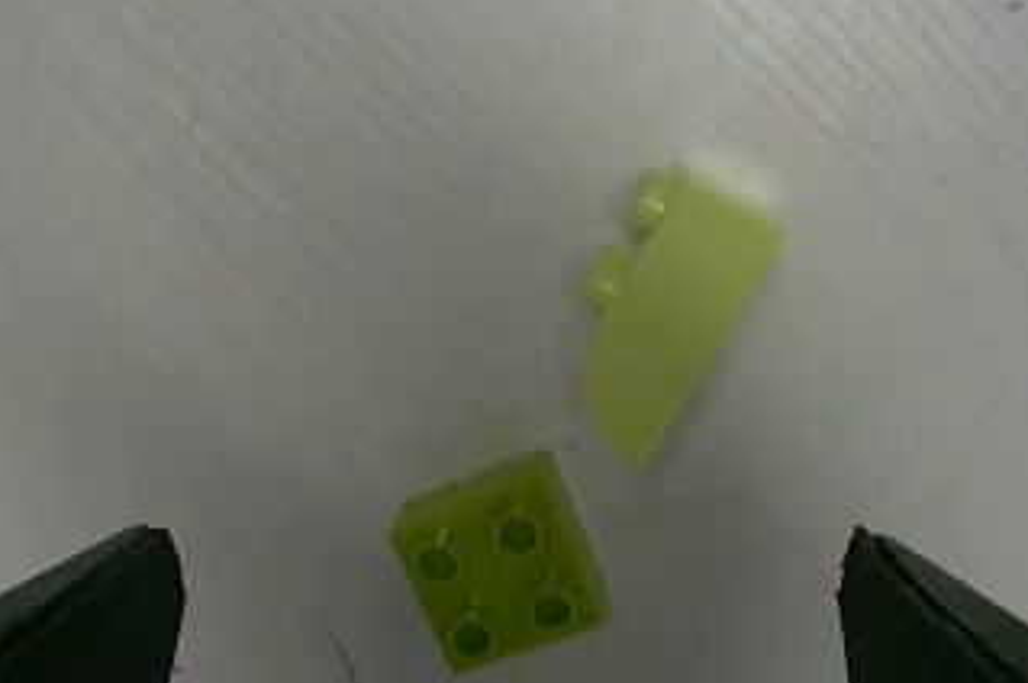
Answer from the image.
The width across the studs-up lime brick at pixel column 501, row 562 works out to 3.3 cm.
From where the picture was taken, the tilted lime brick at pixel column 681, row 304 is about 20.8 cm away.
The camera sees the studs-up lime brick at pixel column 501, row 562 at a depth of 23.3 cm.
